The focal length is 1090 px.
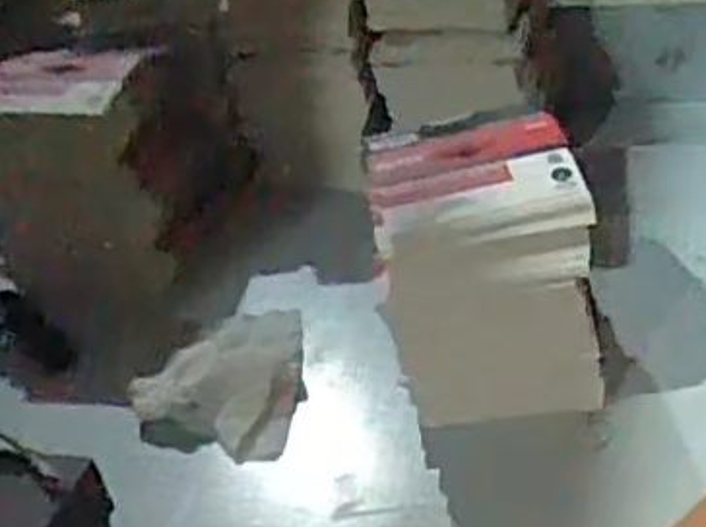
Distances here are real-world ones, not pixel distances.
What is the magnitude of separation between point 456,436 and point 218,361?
15.0 cm

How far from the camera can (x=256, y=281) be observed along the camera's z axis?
0.727 m

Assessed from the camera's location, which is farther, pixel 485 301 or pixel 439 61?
pixel 439 61

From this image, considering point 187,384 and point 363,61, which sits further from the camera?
point 363,61

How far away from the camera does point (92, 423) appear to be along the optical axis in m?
0.630

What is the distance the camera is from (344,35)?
76.0 cm

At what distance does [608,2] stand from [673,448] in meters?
0.410

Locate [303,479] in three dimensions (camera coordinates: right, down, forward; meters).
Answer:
(-0.025, 0.112, 0.573)

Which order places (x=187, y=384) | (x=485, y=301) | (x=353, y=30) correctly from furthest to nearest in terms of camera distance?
(x=353, y=30), (x=187, y=384), (x=485, y=301)

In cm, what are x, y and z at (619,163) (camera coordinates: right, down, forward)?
(19.2, -7.2, 76.9)

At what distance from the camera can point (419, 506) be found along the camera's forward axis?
1.778 feet

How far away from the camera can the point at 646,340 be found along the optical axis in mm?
610

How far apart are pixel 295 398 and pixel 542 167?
192mm

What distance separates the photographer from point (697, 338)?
60.4cm

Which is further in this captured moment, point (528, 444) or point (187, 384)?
point (187, 384)

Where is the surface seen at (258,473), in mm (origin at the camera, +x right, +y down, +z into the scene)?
(-48, 110, 580)

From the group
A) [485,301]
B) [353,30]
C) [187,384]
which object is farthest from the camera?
[353,30]

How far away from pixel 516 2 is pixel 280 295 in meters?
0.263

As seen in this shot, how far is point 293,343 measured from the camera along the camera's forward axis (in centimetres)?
65.5

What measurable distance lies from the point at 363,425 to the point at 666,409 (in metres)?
0.164

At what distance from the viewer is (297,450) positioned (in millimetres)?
586

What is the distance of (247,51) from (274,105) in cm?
4.3

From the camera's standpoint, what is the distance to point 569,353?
56.3 cm
